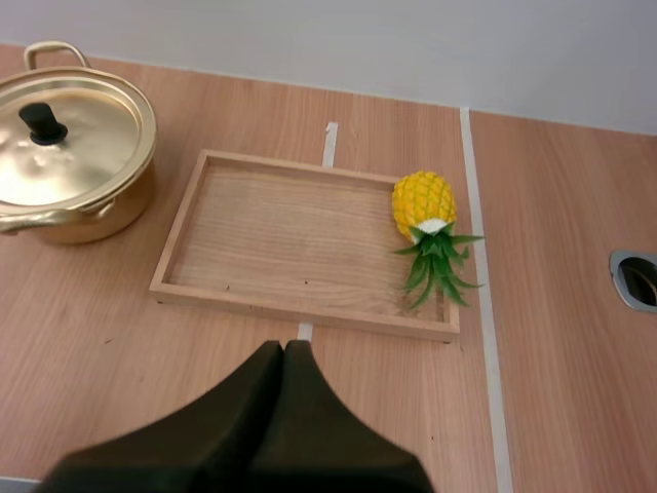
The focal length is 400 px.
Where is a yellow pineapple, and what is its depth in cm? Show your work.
Pixel: (425, 209)
Edges: (433, 171), (442, 288)
Apparent size = √((442 - 433)² + (288 - 171)²) = 117 px
Actual size ≈ 10.8 cm
Distance from the camera = focal length · actual size / apparent size = 400 · 10.8 / 117 = 36.9 cm
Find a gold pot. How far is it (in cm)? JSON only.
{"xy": [73, 143], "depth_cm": 32.8}
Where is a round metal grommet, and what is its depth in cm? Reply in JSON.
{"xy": [635, 276], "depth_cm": 40.4}
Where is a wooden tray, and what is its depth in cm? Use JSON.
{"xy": [276, 241], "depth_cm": 37.8}
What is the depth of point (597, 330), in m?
0.372
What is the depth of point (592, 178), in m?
0.469
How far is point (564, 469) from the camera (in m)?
0.310
